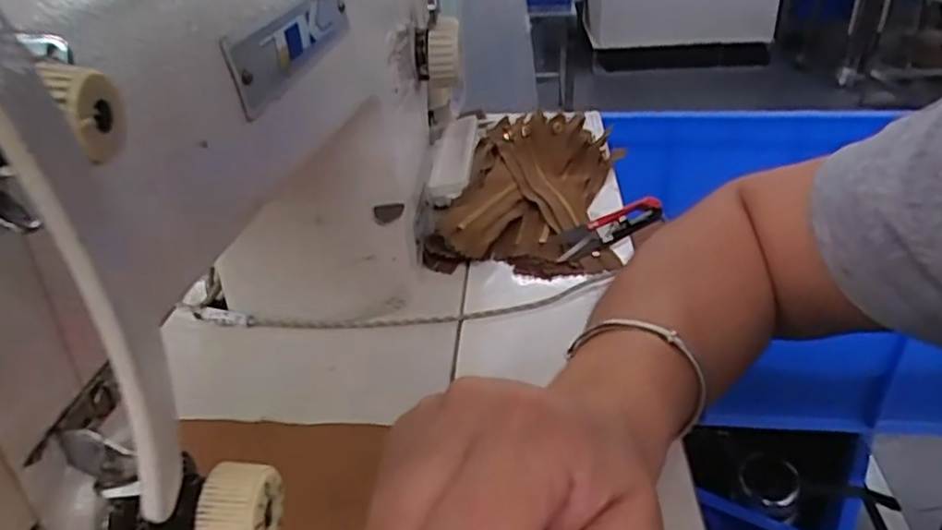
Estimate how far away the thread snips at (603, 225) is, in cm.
48.5
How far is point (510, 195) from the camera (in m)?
0.520
